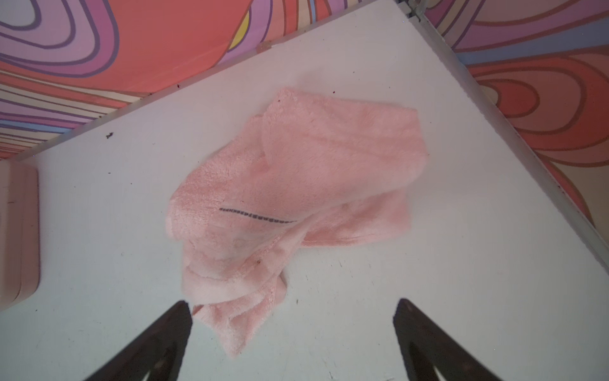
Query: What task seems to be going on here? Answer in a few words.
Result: Probably handling or folding a cloth
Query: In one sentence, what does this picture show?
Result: The picture shows a rumpled pink cloth on a white surface, seen from above with two dark gripper fingers in the foreground.
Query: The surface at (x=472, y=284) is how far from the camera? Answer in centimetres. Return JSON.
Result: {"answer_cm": 18.5}
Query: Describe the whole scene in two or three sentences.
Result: A crumpled pink cloth with a short dark line across it lies on a white surface. Brightly colored, swirling patterns in red, orange, purple and blue surround the surface, and part of a pinkish object shows at the left edge. Two dark gripper fingers reach in from the bottom of the view.
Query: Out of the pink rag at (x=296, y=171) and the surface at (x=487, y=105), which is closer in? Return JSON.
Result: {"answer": "pink rag at (x=296, y=171)"}
